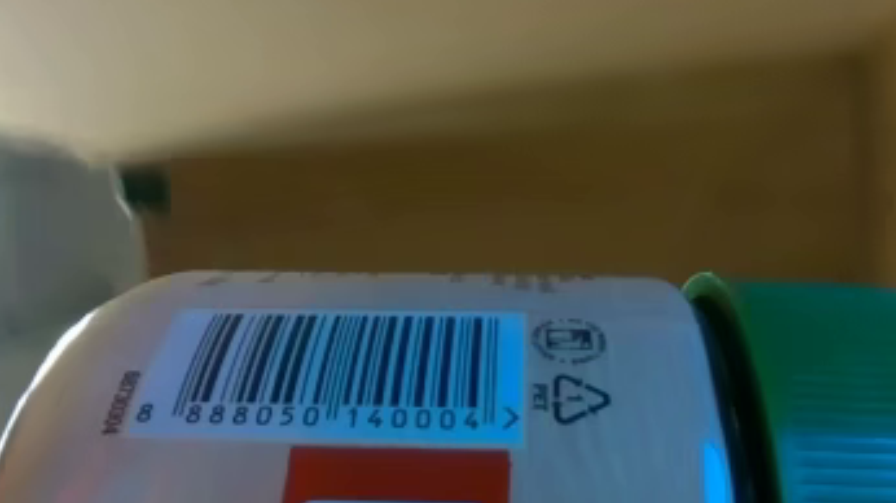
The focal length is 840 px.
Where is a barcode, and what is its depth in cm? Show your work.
Position in the image: (262, 372)
Edges: (149, 371), (520, 377)
Span in pixels = sqrt((520 - 149)^2 + (377 - 371)^2) = 371 px
Actual span: about 3.2 cm
Depth = focal length * actual span / span in pixels = 840 * 3.2 / 371 = 7.2 cm
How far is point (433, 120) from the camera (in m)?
0.838
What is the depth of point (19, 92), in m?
0.563
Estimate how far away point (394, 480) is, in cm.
6.5
